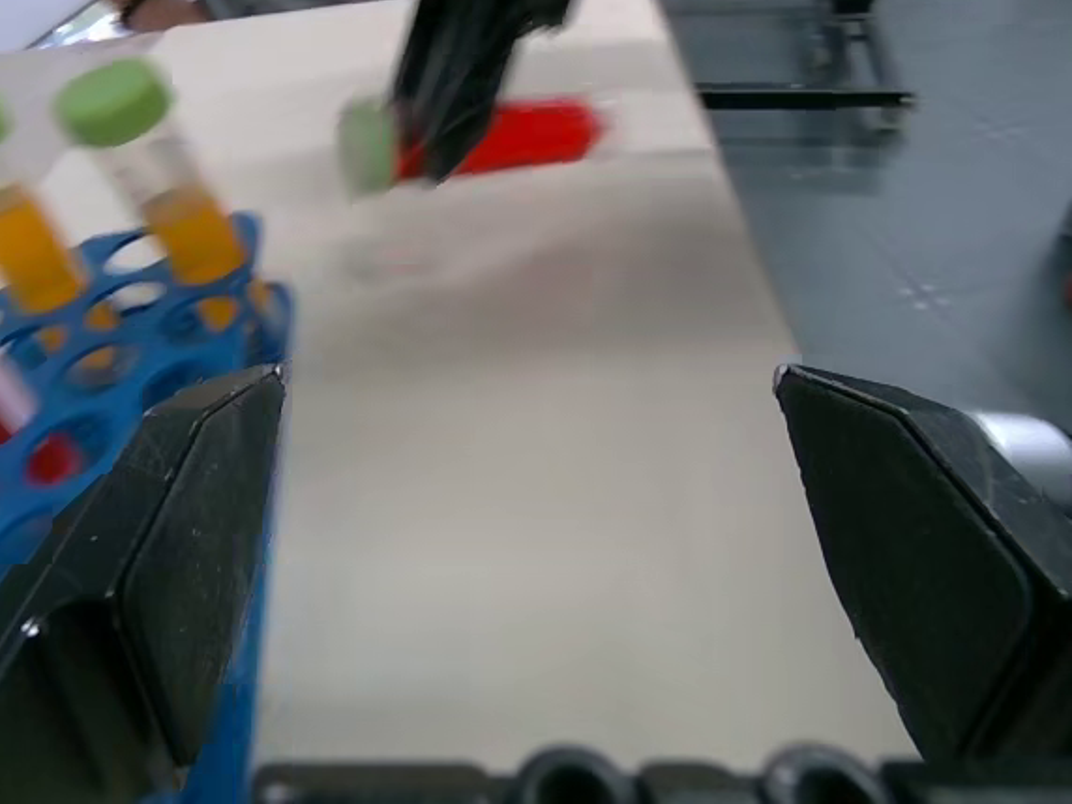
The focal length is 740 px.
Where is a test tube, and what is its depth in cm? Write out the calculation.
Position in the image: (117, 109)
Edge pixels: (90, 74), (237, 268)
Size in the image = √((237 − 90)² + (268 − 74)²) = 243 px
Actual size ≈ 7.8 cm
Distance = focal length × actual size / size in the image = 740 × 7.8 / 243 = 23.8 cm
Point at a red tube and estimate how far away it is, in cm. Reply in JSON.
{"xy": [557, 130], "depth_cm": 31.5}
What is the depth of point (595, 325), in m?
0.292
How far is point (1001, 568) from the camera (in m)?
0.061
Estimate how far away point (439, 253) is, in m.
0.339
